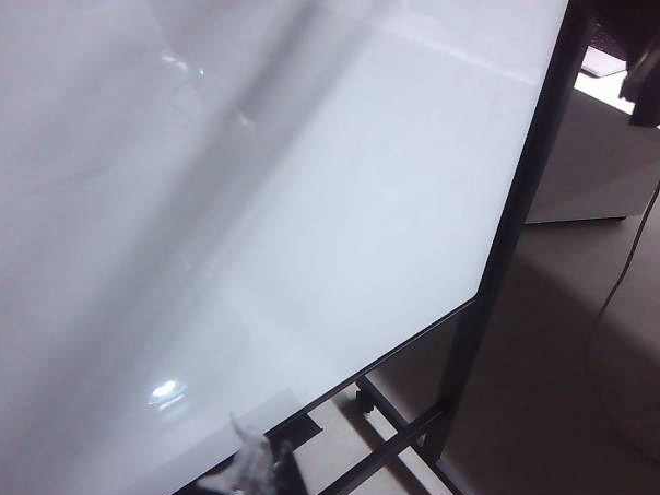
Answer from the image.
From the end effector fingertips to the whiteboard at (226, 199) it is 27.3 centimetres.
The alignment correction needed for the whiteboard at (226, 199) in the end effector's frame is 5.9 centimetres left and 5.0 centimetres down.
